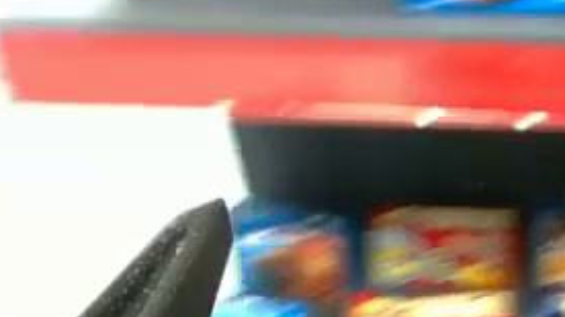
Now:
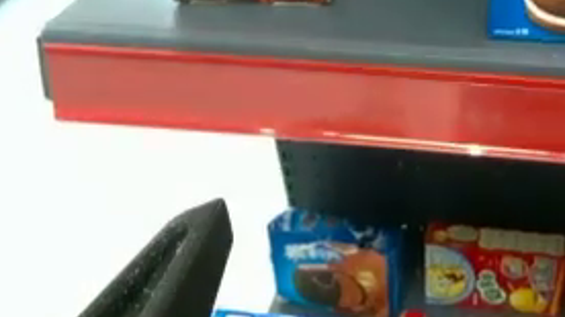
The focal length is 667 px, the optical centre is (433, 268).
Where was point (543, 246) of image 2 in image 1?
[493, 220]
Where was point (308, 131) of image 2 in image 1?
[255, 106]
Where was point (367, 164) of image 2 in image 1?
[318, 151]
